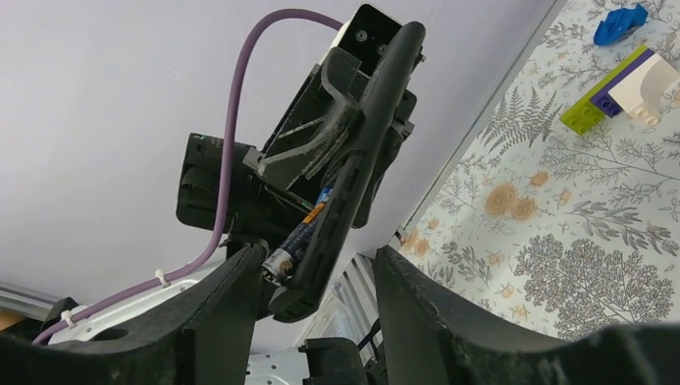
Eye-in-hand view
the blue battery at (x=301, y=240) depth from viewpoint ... 15 cm
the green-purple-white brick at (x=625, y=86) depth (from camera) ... 41 cm
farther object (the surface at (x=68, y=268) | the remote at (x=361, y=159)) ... the surface at (x=68, y=268)
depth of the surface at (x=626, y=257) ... 38 cm
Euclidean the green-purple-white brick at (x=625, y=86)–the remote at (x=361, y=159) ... 37 cm
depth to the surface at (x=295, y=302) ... 14 cm
